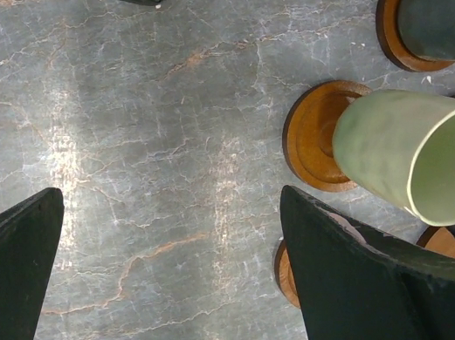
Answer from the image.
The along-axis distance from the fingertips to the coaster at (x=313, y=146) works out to 6in.
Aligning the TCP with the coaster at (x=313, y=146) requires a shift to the right.
